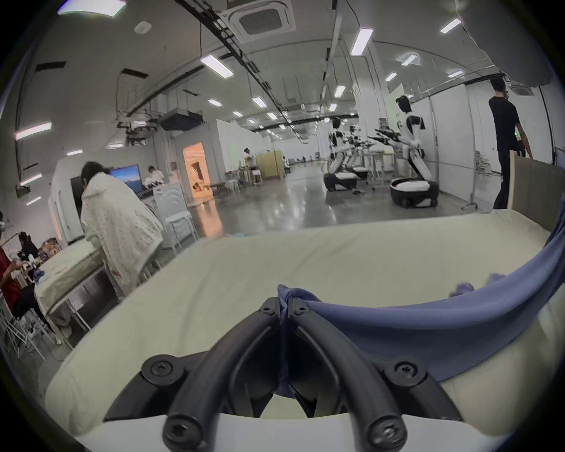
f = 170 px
Q: Is point x=188, y=253 at a shallower depth than point x=274, y=222?
A: Yes.
Q: If I'm looking through this camera, how far away is point x=405, y=182? No need to be exact.
A: Approx. 6 feet.
Q: Am I right that point x=361, y=98 is closer to the camera than point x=169, y=98, or not?
A: Yes.
Q: I need to know which is nearer the camera, point x=135, y=266 or point x=420, y=240.
A: Point x=420, y=240.
